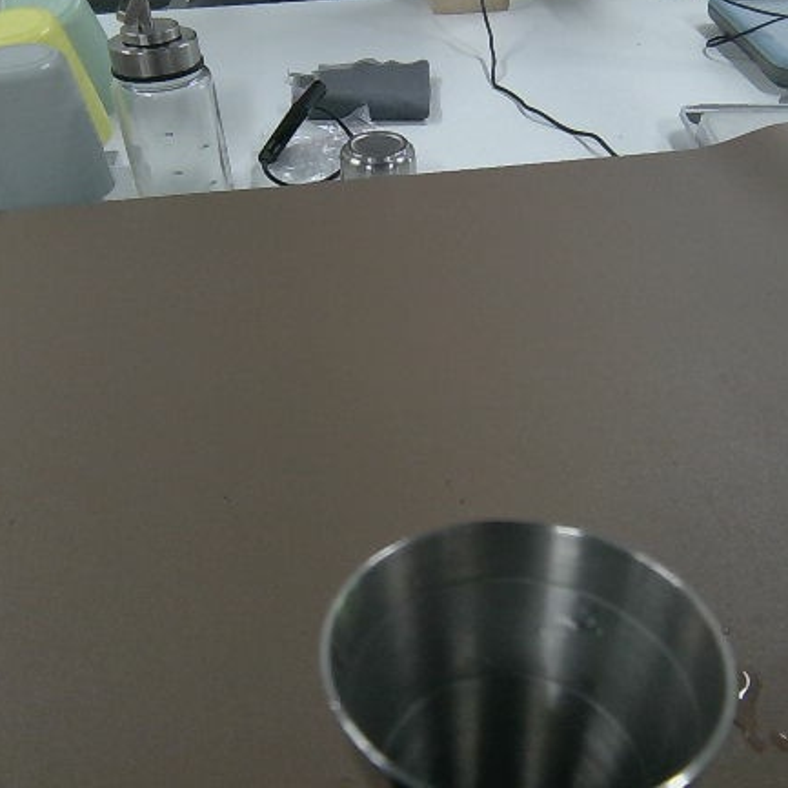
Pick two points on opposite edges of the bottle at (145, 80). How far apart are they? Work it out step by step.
True size: about 5.3 cm
Endpoints: (113, 87), (205, 68)
Apparent size = sqrt((205 - 113)^2 + (87 - 68)^2) = 94 px
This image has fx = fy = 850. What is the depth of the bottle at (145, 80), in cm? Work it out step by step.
Depth = focal length * true size / apparent size = 850 * 5.3 / 94 = 47.9 cm
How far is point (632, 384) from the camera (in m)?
0.339
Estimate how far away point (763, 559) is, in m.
0.273
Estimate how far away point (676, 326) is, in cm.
36.8
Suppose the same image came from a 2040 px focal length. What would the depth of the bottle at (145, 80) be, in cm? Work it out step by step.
Depth = focal length * true size / apparent size = 2040 * 5.3 / 94 = 115.0 cm
